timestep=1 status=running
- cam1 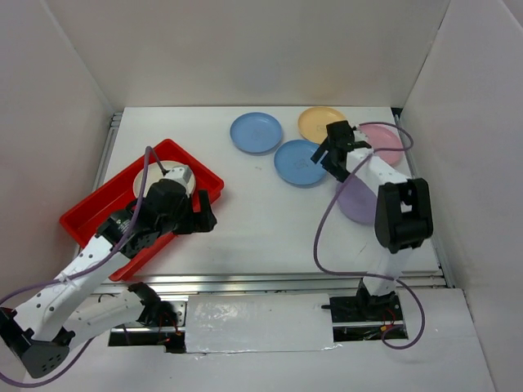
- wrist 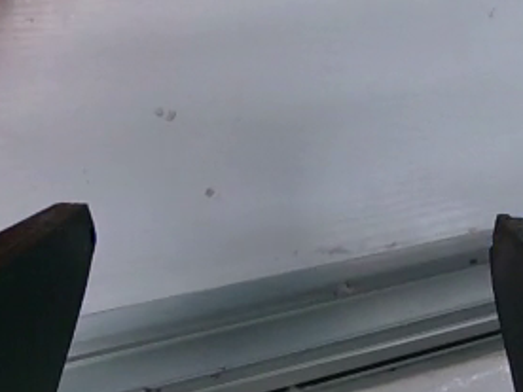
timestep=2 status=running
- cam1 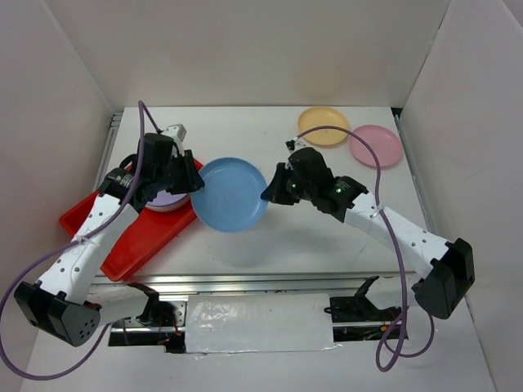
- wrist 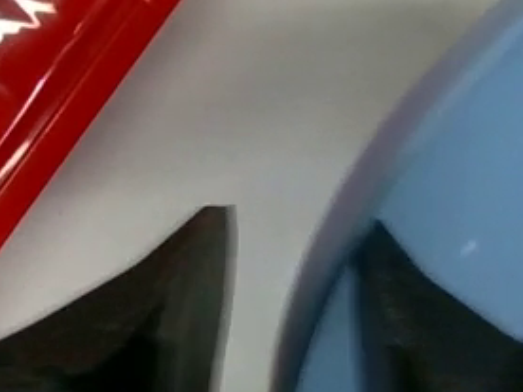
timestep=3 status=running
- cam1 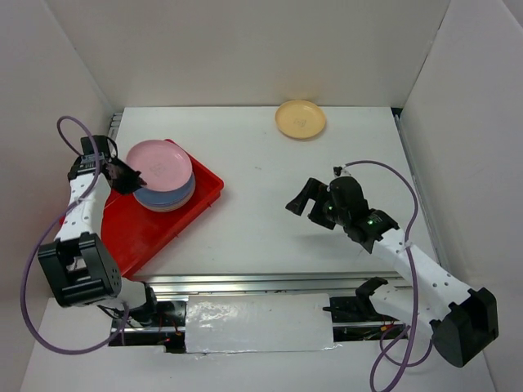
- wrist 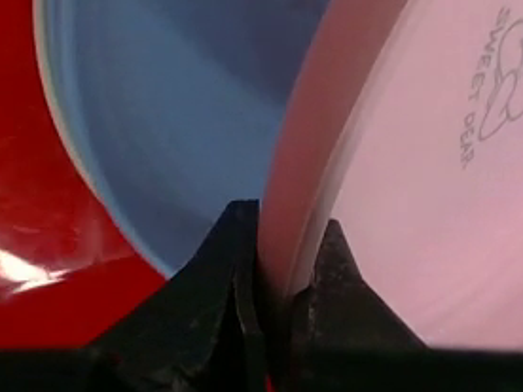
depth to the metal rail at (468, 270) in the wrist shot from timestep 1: 38.3 cm
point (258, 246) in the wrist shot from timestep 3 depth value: 11.9 cm
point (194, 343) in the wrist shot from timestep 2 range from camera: 11.1 cm
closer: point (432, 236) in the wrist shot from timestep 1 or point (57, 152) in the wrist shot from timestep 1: point (57, 152) in the wrist shot from timestep 1
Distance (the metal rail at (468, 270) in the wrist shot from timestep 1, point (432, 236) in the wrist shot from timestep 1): 3.2 cm
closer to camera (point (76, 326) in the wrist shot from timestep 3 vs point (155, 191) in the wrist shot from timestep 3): point (155, 191) in the wrist shot from timestep 3
